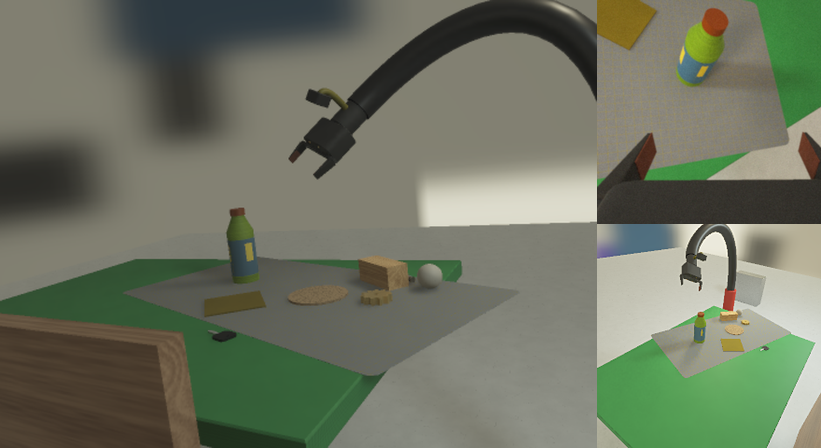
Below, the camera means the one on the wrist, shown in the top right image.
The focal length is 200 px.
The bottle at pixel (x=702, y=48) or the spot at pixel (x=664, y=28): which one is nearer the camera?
the bottle at pixel (x=702, y=48)

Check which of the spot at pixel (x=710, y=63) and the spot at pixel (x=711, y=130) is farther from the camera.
the spot at pixel (x=711, y=130)

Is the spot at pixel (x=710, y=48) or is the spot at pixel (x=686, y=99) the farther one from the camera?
the spot at pixel (x=686, y=99)

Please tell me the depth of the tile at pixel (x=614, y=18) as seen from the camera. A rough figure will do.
14 inches

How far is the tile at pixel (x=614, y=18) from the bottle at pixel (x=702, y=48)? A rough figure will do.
8 inches

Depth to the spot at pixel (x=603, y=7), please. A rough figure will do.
14 inches

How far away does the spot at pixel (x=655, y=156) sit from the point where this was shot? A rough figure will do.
12 inches

